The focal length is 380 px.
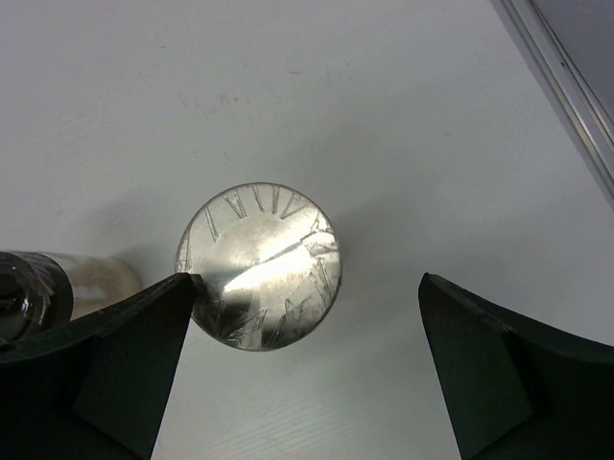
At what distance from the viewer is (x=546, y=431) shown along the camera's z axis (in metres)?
0.068

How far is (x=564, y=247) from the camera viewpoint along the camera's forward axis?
0.954ft

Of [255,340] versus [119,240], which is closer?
[255,340]

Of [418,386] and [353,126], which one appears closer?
[418,386]

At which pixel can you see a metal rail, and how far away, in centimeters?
[561, 86], 31.8 centimeters

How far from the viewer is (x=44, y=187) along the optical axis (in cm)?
32.3

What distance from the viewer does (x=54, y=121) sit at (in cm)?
33.0

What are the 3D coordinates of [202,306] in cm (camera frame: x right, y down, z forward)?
(-4.0, 3.1, 14.9)

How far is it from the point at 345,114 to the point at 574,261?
21.3cm

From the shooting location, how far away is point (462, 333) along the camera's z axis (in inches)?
4.15

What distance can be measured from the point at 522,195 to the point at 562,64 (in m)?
0.127

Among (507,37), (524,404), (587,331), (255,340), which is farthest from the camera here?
(507,37)

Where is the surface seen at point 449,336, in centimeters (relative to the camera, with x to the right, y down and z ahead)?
(4.5, 3.3, 11.6)

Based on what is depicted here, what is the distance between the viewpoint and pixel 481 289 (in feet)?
0.953

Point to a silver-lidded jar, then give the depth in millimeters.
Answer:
(259, 278), 147 millimeters

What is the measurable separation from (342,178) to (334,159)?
0.017 metres

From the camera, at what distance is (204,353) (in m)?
0.298

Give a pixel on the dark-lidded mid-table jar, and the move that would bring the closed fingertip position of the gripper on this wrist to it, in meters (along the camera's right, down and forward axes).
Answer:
(29, 287), offset (-0.147, 0.011, 0.051)

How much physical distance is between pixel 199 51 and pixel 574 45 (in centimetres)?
32.6

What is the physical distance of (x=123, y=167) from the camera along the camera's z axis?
0.321m
